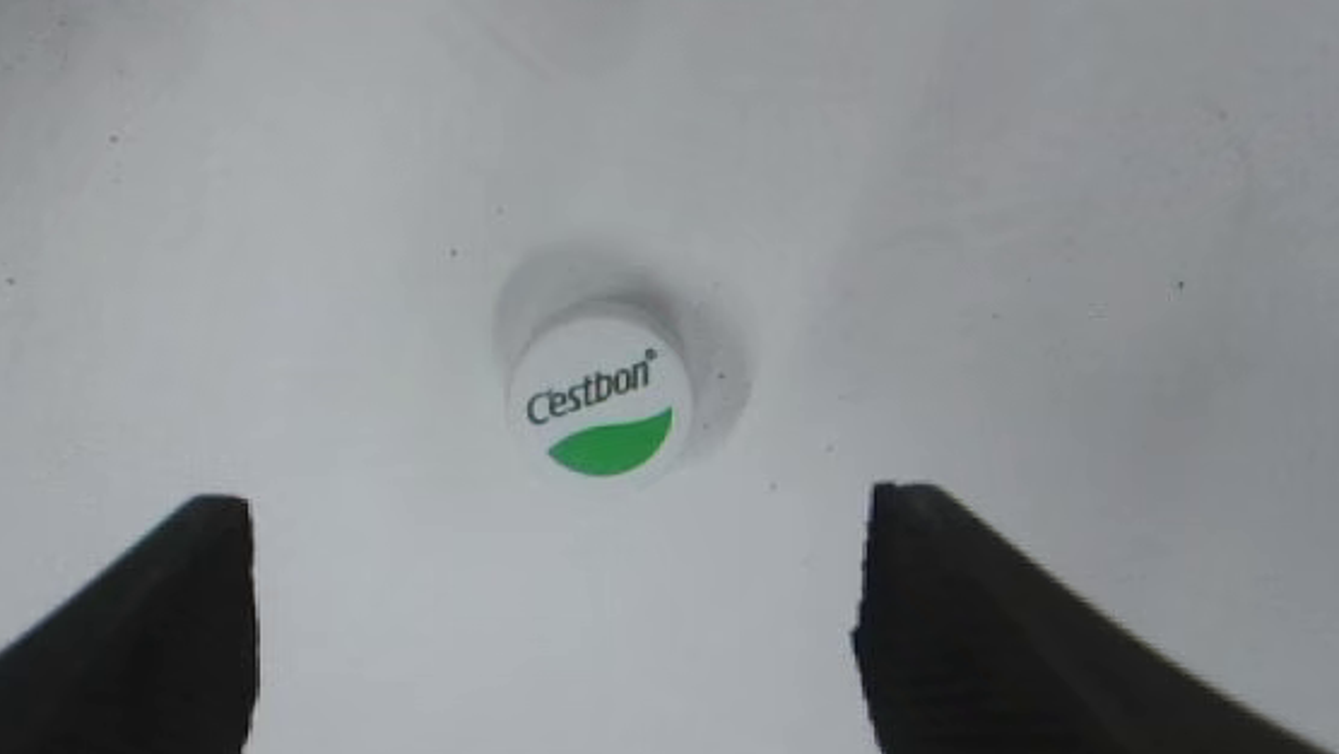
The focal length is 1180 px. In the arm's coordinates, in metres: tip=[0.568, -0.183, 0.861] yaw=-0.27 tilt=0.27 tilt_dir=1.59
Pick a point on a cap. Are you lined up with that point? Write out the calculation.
Cap: at (603, 398)
Where the gripper would land: (585, 435)
Offset right in the image ≈ 0.003 m
Offset up in the image ≈ 0.006 m
Image right, in the arm's axes = (cos(yaw), sin(yaw)) = (cos(-0.27), sin(-0.27)) = (0.964, -0.267)
Image up, in the arm's axes = (-sin(yaw), cos(yaw)) = (0.267, 0.964)
Move = offset right * image right + offset up * image up = 0.003 * (0.964, -0.267) + 0.006 * (0.267, 0.964) = (0.004, 0.005) m
Goal = tip + move = (0.568, -0.183) + (0.004, 0.005) = (0.572, -0.178) m
Distance to move = sqrt(0.004^2 + 0.005^2) = 0.006 m
Lined up (within 0.02 m)? 0.006 < 0.02, so yes
